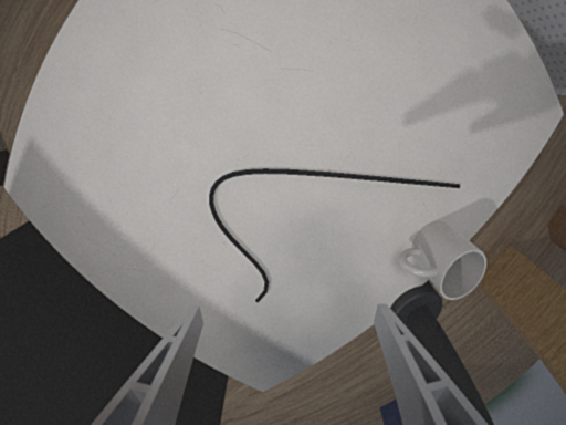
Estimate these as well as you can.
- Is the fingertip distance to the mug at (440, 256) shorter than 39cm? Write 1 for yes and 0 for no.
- 1
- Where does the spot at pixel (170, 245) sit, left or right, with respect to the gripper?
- left
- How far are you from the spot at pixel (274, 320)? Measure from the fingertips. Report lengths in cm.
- 27.3cm
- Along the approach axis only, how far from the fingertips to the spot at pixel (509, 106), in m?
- 0.195m
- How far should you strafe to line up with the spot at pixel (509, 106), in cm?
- 30.9cm right
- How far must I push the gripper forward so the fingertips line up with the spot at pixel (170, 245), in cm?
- 19.2cm
